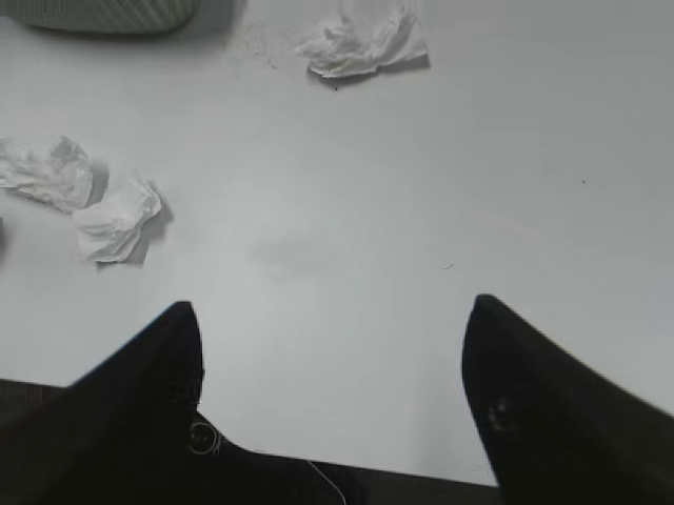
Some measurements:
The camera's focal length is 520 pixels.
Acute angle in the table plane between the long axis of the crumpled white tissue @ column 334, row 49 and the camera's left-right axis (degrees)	12 deg
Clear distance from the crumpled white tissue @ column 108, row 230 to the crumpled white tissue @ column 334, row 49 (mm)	150 mm
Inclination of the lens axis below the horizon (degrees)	76 deg
